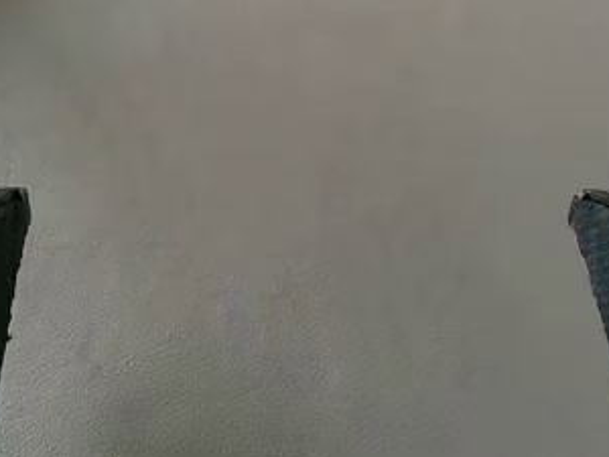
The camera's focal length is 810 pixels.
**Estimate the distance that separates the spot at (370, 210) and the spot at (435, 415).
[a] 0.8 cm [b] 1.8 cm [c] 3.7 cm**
[c]

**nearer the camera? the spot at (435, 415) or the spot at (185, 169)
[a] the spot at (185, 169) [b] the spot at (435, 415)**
[b]

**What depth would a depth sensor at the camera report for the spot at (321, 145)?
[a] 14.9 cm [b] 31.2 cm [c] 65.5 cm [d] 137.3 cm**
[a]

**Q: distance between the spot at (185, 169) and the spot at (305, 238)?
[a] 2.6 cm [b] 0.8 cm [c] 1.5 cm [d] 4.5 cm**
[a]

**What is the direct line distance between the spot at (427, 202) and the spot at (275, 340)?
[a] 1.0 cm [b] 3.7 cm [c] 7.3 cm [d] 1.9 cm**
[b]

